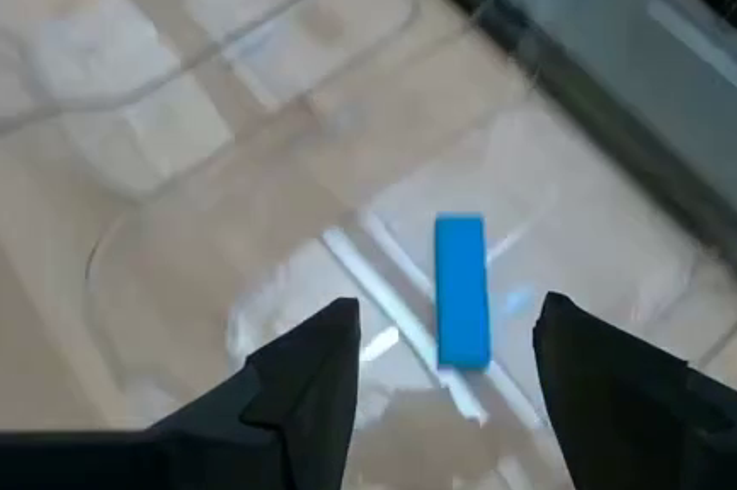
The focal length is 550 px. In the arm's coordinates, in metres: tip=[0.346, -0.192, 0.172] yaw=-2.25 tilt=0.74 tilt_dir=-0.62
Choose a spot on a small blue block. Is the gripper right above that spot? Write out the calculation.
Small blue block: at (460, 228)
Going straight down, the gripper lands at: (442, 391)
Offset right in the image ≈ 0.011 m
Offset up in the image ≈ 0.078 m
Image right, in the arm's axes = (cos(yaw), sin(yaw)) = (cos(-2.25), sin(-2.25)) = (-0.628, -0.778)
Image up, in the arm's axes = (-sin(yaw), cos(yaw)) = (0.778, -0.628)
Move = offset right * image right + offset up * image up = 0.011 * (-0.628, -0.778) + 0.078 * (0.778, -0.628) = (0.054, -0.058) m
Target = tip + move = (0.346, -0.192) + (0.054, -0.058) = (0.400, -0.250) m
Length of the move = sqrt(0.054^2 + (-0.058)^2) = 0.079 m
Lined up (within 0.02 m)? 0.079 >= 0.02, so no
